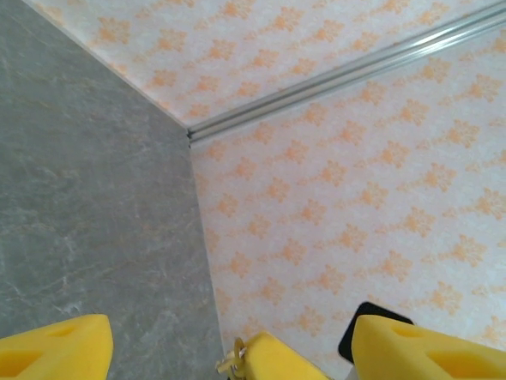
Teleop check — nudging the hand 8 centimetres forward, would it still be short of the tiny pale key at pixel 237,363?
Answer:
No
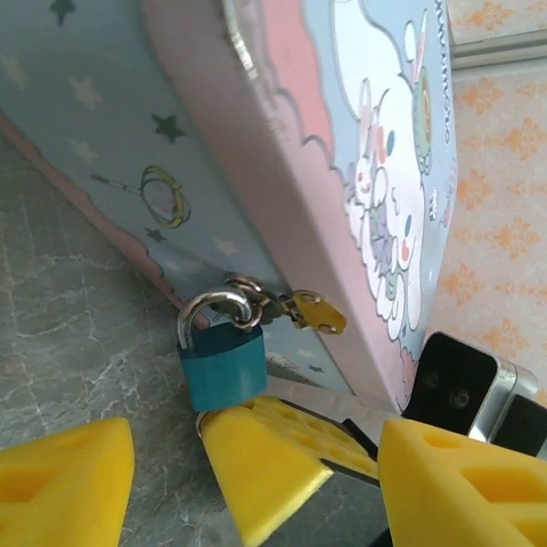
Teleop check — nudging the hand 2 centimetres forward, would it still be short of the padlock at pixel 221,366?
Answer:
Yes
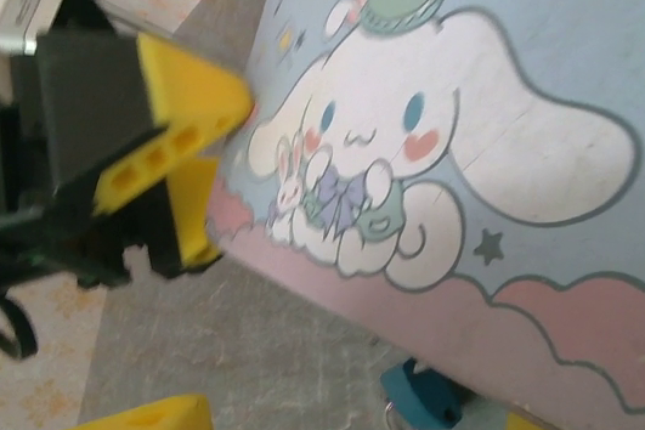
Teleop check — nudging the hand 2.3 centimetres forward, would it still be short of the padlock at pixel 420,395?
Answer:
Yes
